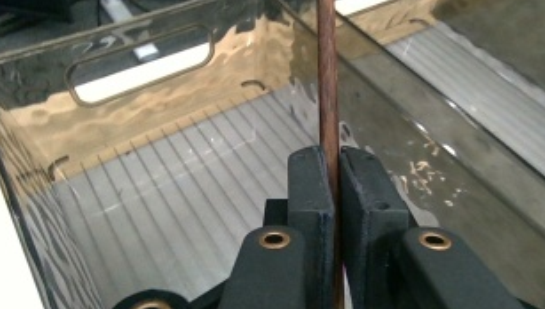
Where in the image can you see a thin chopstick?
(327, 48)

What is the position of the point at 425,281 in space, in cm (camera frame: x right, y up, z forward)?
(2.5, -2.1, 6.1)

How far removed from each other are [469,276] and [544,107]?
29.1 centimetres

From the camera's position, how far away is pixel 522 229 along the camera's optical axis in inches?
5.59

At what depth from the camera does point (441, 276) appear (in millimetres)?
60

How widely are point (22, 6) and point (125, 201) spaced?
130.2 centimetres

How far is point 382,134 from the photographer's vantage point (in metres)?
0.19

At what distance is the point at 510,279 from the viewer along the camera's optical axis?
15.9cm

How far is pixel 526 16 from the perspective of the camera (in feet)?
0.89

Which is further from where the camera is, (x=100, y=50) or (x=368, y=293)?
(x=100, y=50)

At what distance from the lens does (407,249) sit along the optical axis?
6.8 centimetres

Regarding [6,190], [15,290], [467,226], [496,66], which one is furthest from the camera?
[496,66]

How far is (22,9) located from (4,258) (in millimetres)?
1312

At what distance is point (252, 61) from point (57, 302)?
18.9 cm

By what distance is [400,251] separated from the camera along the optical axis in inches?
2.79

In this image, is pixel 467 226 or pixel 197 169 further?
pixel 197 169

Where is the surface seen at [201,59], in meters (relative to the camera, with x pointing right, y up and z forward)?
(-0.044, 0.060, 0.246)

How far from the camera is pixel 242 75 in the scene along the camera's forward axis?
27.0cm
